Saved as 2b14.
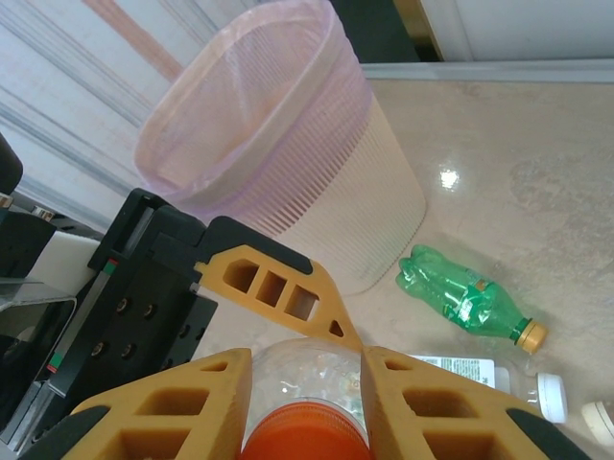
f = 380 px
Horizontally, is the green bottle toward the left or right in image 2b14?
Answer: right
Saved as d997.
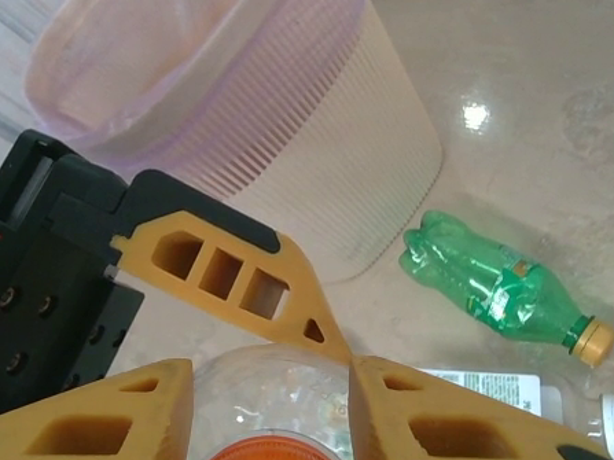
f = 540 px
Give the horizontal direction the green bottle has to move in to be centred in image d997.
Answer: left
